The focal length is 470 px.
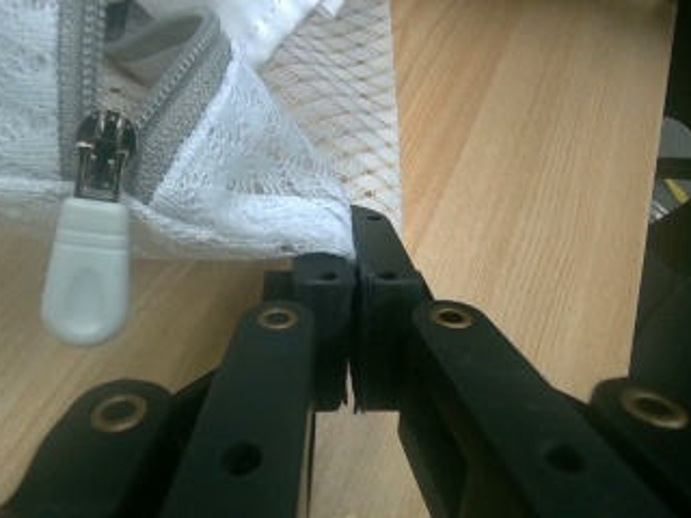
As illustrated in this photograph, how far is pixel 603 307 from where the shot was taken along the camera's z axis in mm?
166

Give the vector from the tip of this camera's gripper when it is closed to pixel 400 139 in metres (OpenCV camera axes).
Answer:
(0.021, -0.034, 0.043)

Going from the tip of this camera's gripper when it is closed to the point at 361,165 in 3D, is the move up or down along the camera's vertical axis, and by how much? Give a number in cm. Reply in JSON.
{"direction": "up", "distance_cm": 2.3}

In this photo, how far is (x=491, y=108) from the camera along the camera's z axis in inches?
6.92

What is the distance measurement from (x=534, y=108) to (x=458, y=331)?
14.5 cm

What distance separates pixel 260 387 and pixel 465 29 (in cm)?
17.4

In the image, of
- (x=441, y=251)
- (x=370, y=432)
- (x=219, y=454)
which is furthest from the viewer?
(x=441, y=251)

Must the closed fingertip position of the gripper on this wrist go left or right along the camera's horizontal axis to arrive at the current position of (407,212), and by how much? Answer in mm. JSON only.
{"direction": "right", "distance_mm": 22}

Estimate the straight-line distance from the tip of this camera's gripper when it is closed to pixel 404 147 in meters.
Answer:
0.06

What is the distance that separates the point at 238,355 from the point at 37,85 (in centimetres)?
5.7

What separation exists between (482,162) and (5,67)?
5.40 inches

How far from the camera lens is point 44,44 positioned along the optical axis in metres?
0.07

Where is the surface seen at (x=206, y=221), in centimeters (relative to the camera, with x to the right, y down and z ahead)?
(-2.5, -0.7, 8.2)

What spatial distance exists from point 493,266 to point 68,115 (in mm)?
122

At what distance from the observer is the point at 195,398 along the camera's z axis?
65 millimetres

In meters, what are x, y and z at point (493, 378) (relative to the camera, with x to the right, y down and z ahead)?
(0.019, 0.015, 0.062)

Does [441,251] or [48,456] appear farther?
[441,251]

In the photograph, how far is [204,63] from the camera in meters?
0.08

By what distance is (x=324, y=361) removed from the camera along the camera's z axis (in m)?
0.08

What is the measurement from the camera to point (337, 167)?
12.8 centimetres

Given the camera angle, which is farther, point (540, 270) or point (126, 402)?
point (540, 270)

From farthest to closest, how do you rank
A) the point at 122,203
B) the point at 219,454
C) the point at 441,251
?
the point at 441,251 → the point at 122,203 → the point at 219,454

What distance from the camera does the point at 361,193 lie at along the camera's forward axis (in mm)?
132

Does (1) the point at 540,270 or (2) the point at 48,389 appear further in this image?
(1) the point at 540,270

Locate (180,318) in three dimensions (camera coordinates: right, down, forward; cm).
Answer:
(-3.7, 1.3, 10.3)

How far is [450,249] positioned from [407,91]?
0.06 metres

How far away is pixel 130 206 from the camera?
0.07 meters
